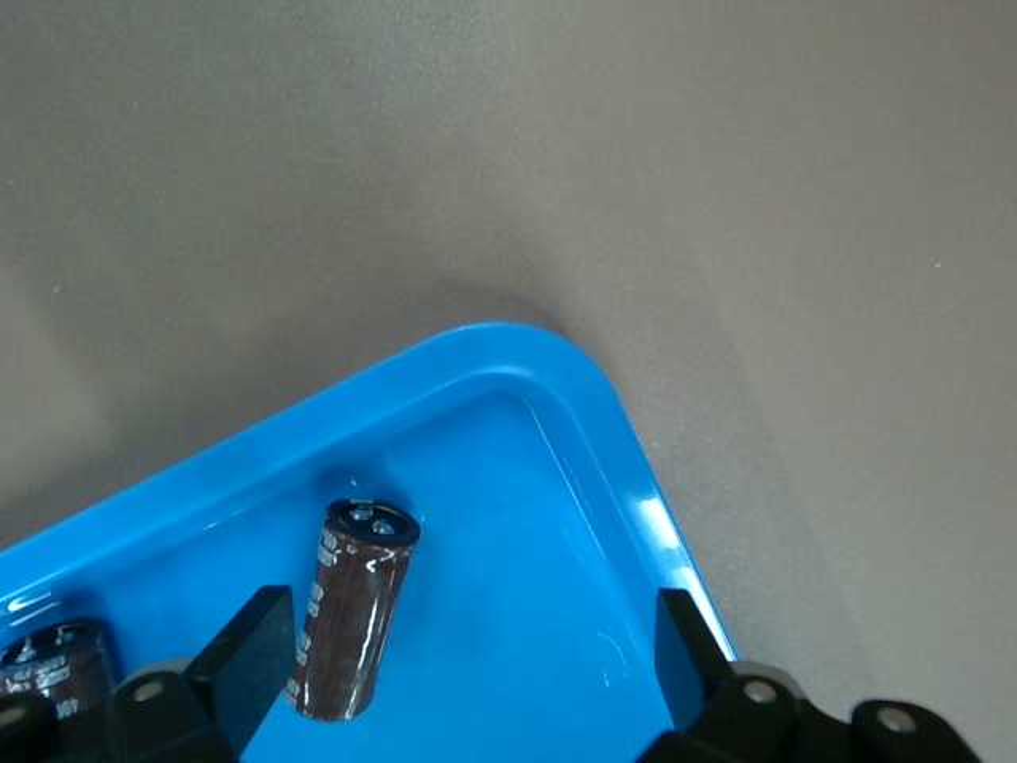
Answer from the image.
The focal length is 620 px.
### the dark brown cylindrical capacitor at (369, 539) how wide
I need it in m. Number only.
0.024

### What is the longest dimension of the dark brown cylindrical capacitor at (369, 539)? I need it in m. Number only.
0.065

### Find the distance between the dark brown cylindrical capacitor at (369, 539) and the camera. I need it in m. Number only.
0.173

